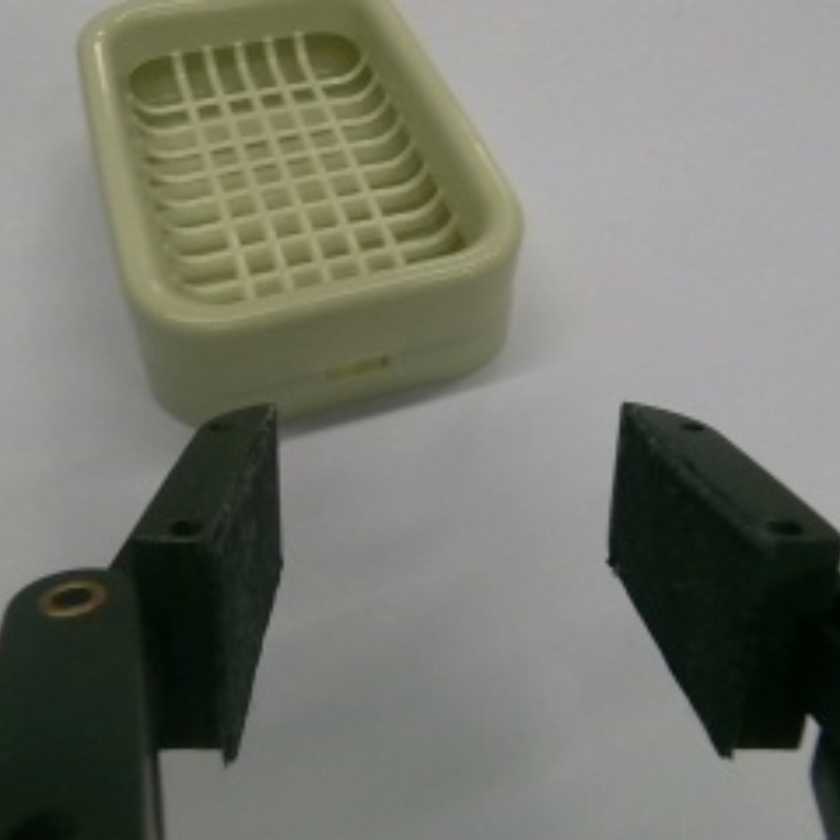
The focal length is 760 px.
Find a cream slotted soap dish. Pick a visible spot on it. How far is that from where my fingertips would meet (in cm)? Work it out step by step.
Where the fingertips would meet: pixel (432, 470), depth ≈ 11.4 cm
Cream slotted soap dish: pixel (327, 330), depth ≈ 15.2 cm
Ahead = object depth − fingertip depth = 15.2 − 11.4 = 3.8 cm
Right of the fingertips ≈ -1.8 cm
Down from the fingertips ≈ -2.5 cm
Total distance = √(ahead² + right² + down²) = √(3.8² + (-1.8)² + (-2.5)²) = 4.9 cm
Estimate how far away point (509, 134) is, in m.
0.228
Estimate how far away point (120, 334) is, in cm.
18.3
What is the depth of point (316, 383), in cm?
16.1
